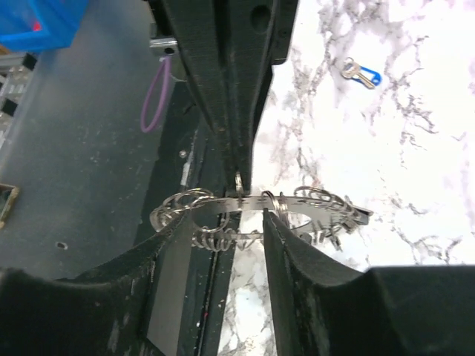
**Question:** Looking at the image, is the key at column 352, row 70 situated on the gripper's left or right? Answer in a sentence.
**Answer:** To grasp the key at column 352, row 70, the jaws have to slide right.

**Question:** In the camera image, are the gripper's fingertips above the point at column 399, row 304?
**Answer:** Yes.

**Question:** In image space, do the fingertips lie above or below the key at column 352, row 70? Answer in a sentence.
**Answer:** The fingertips appear below the key at column 352, row 70 in the photo.

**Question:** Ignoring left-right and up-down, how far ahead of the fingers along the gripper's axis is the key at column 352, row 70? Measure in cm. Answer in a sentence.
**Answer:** Along where the gripper points, the separation between its tips and the key at column 352, row 70 is 29.9 centimeters.

